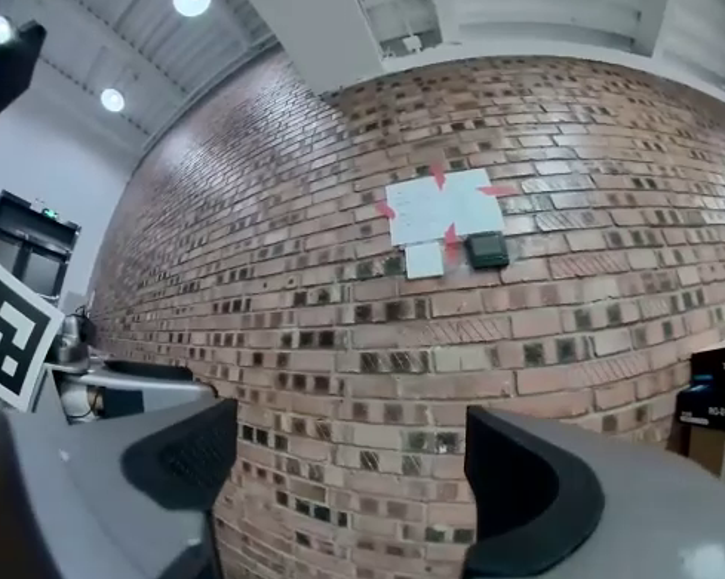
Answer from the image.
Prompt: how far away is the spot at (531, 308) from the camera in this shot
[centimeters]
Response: 43.7 cm or so.

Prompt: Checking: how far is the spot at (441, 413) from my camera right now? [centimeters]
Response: I'd say 43.8 cm.

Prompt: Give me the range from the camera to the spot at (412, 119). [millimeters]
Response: The camera is 717 mm from the spot at (412, 119).

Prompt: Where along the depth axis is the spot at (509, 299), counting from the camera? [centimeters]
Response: Its depth is about 45.9 cm.

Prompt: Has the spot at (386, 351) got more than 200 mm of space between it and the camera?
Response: Yes.

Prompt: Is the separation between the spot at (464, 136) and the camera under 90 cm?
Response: Yes.

